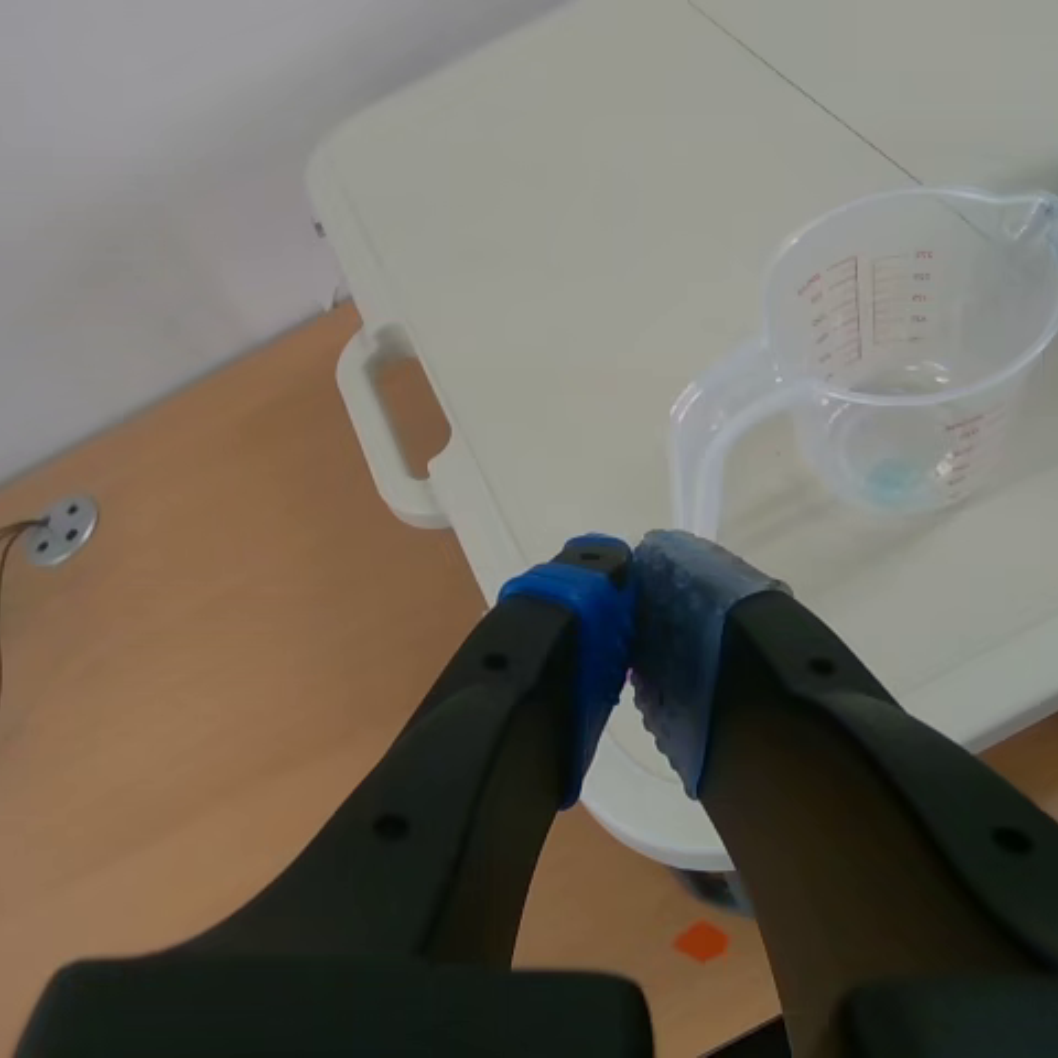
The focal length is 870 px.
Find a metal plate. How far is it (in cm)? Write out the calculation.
Pixel: (54, 541)
Opposite edges: (31, 560), (91, 501)
Span in the image = √((91 - 31)² + (560 - 501)²) = 84 px
Actual span ≈ 7.2 cm
Distance from the camera = focal length · actual span / span in the image = 870 · 7.2 / 84 = 74.6 cm
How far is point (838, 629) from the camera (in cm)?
31.4
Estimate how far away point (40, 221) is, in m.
0.682
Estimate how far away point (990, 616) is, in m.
0.301
